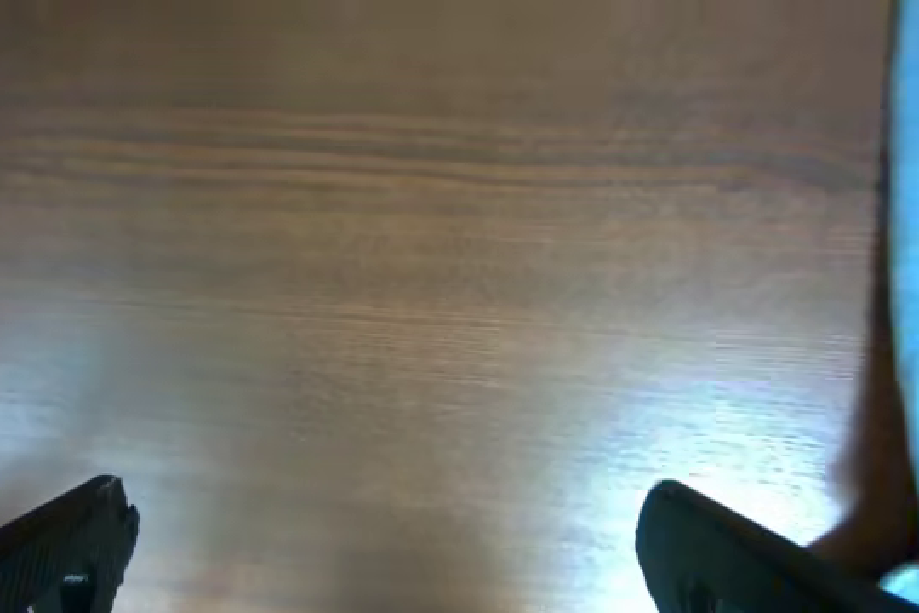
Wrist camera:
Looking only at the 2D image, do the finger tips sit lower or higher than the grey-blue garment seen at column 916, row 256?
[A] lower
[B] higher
[A] lower
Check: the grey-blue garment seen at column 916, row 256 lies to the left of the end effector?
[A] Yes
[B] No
[B] No
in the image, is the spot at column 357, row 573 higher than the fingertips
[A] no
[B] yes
[A] no
